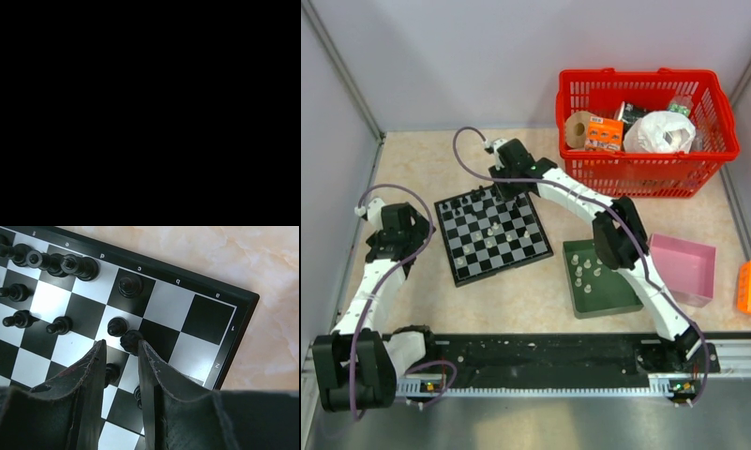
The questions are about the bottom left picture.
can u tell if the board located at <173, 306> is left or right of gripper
Right.
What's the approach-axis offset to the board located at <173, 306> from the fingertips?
38 mm.
